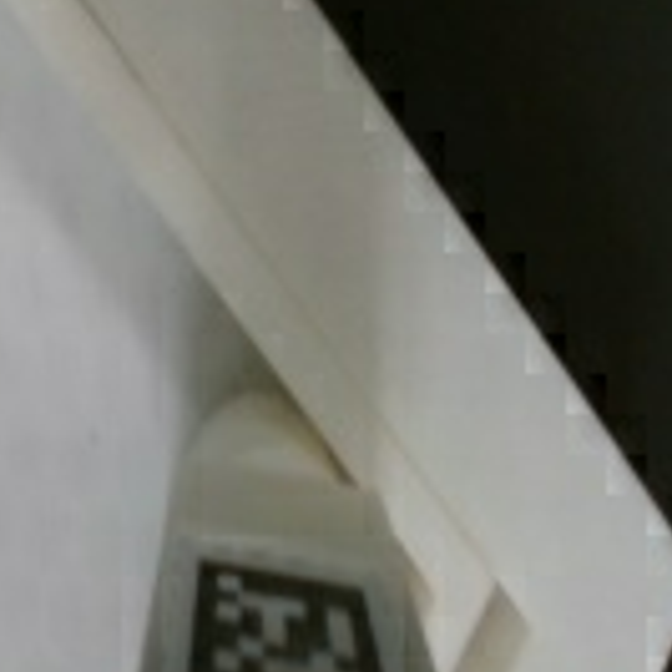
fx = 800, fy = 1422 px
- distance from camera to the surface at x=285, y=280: 0.117 meters.
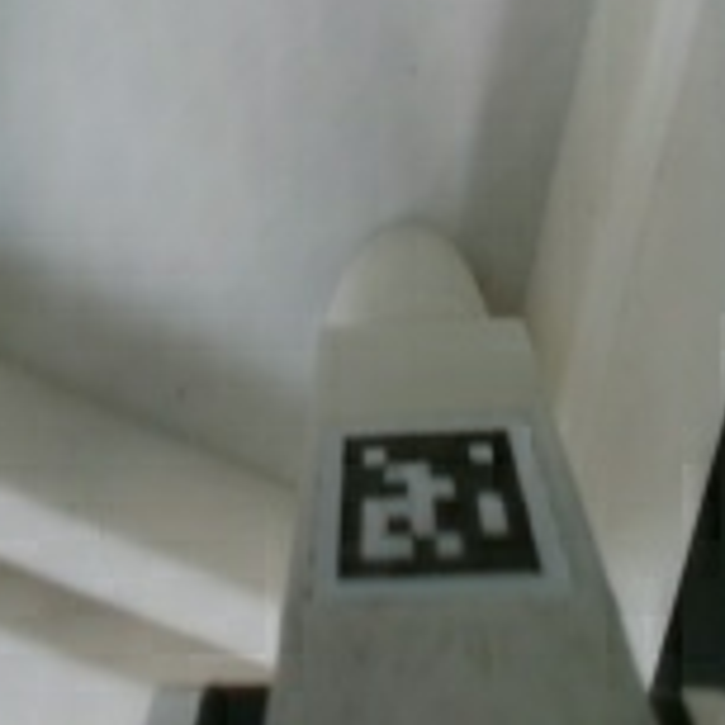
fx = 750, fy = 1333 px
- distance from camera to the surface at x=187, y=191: 0.132 meters.
